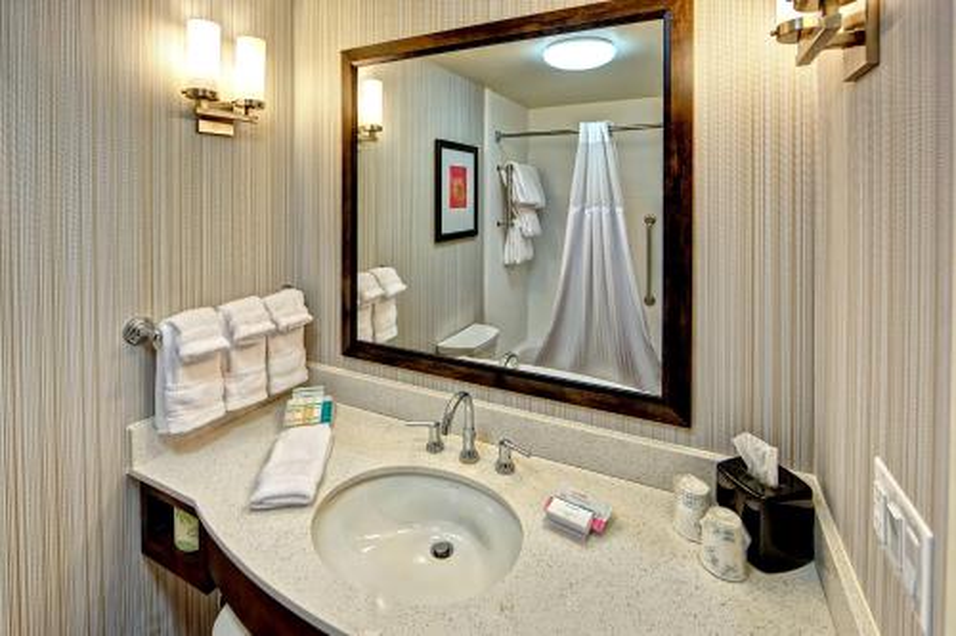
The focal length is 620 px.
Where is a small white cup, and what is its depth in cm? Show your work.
Location: (723, 545)
Edge pixels: (716, 507), (731, 579)
Size in pixels = √((731 − 716)² + (579 − 507)²) = 74 px
True size ≈ 11.2 cm
Depth = focal length × true size / size in pixels = 620 × 11.2 / 74 = 93.8 cm
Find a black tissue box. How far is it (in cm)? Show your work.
Location: (769, 514)
Edge pixels: (729, 459), (803, 564)
Size in pixels = √((803 − 729)² + (564 − 459)²) = 128 px
True size ≈ 19.6 cm
Depth = focal length × true size / size in pixels = 620 × 19.6 / 128 = 94.9 cm
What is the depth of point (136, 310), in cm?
126.6
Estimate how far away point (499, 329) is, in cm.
134.9
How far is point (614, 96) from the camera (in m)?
1.163
